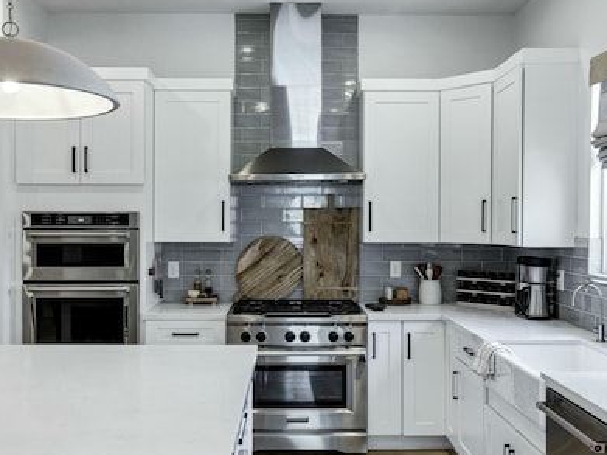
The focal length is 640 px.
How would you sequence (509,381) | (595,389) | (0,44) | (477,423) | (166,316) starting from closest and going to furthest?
(0,44)
(595,389)
(509,381)
(477,423)
(166,316)

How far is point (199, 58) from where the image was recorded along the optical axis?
15.1ft

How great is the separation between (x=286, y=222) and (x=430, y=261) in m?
1.08

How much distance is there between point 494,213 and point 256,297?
68.9 inches

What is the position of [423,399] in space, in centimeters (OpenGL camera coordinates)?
(76, -110, -409)

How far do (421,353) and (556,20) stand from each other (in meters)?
2.18

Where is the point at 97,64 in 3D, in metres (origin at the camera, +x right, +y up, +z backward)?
(-1.48, 1.17, -4.60)

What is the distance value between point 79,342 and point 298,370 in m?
1.39

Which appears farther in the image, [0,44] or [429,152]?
[429,152]

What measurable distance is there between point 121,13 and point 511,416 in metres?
3.67

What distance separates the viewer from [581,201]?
349cm

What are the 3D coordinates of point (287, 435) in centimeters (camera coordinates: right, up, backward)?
(-10, -131, -402)

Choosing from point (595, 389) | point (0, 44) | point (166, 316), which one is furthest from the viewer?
point (166, 316)

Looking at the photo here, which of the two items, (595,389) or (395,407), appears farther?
(395,407)

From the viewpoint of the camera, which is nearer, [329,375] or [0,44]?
[0,44]

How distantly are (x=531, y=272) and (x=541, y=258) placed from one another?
0.37ft

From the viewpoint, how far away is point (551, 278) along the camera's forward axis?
393cm

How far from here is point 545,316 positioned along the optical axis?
381cm

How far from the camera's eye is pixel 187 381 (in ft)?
7.03

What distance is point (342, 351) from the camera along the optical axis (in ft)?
13.2

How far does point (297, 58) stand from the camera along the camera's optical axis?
444cm

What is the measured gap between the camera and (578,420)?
6.74ft

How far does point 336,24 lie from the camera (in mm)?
4656
